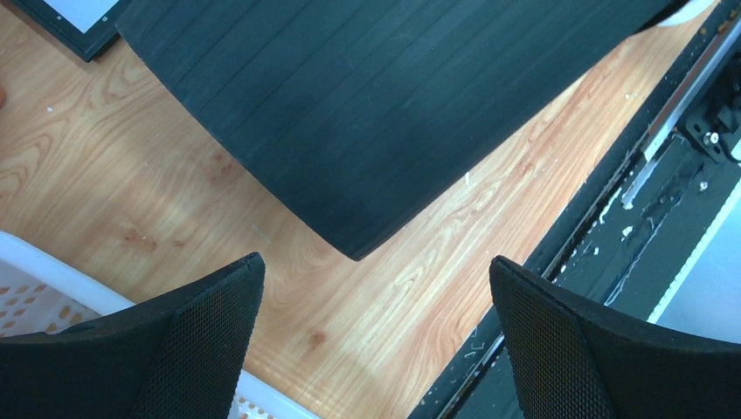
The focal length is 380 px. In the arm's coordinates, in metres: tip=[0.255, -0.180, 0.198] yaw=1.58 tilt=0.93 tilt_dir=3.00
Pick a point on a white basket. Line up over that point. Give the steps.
White basket: at (45, 301)
Spot straight below the gripper: (335, 241)
Error right in the image ≈ -0.215 m
Error up in the image ≈ -0.048 m
Image right, in the arm's axes = (cos(yaw), sin(yaw)) = (cos(1.58), sin(1.58)) = (-0.009, 1.000)
Image up, in the arm's axes = (-sin(yaw), cos(yaw)) = (-1.000, -0.009)
Move = error right * image right + error up * image up = -0.215 * (-0.009, 1.000) + (-0.048) * (-1.000, -0.009) = (0.050, -0.215) m
Goal = tip + move = (0.255, -0.180) + (0.050, -0.215) = (0.305, -0.395) m
Distance to move = sqrt(0.050^2 + (-0.215)^2) = 0.221 m
Lined up before moving (within 0.02 m)? 0.221 >= 0.02, so no
